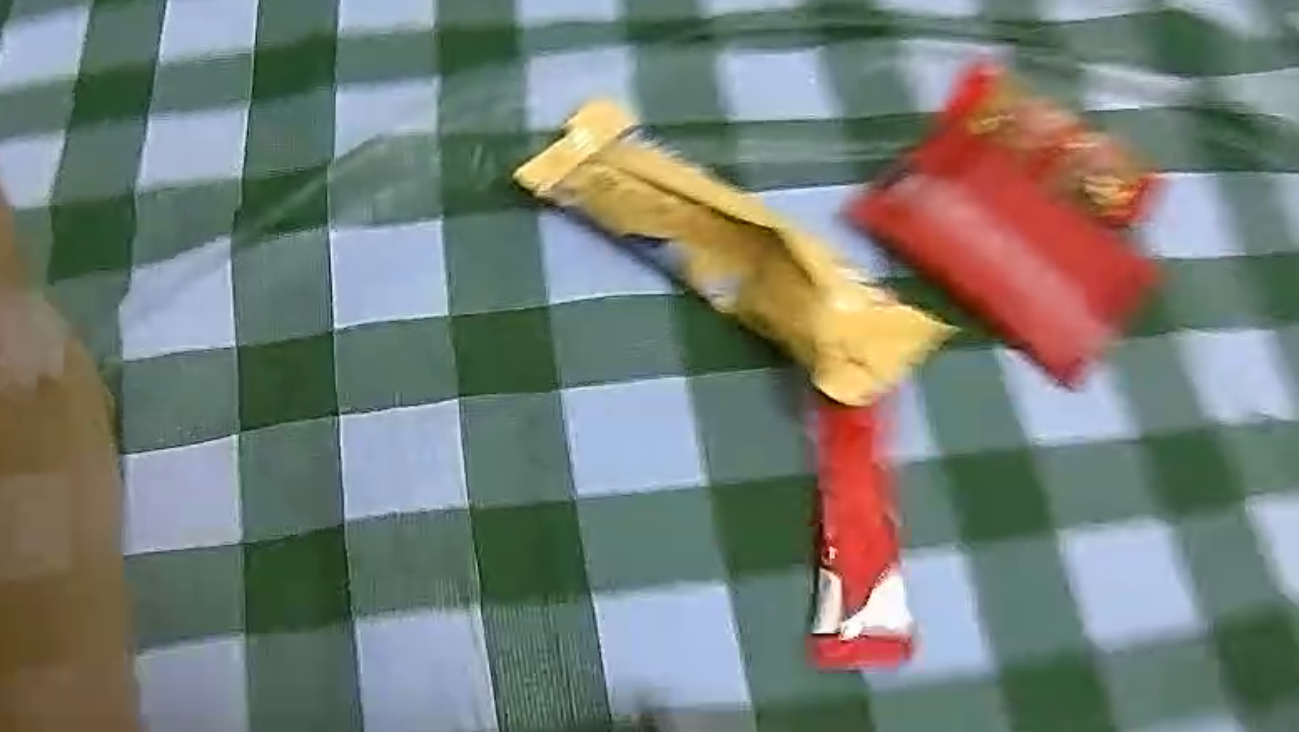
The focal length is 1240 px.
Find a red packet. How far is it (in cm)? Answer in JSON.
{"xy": [860, 620], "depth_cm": 29.0}
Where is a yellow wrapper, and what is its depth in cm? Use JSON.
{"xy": [768, 273], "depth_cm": 31.0}
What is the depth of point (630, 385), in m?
0.312
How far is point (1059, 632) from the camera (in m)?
0.296
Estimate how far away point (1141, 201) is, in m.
0.356
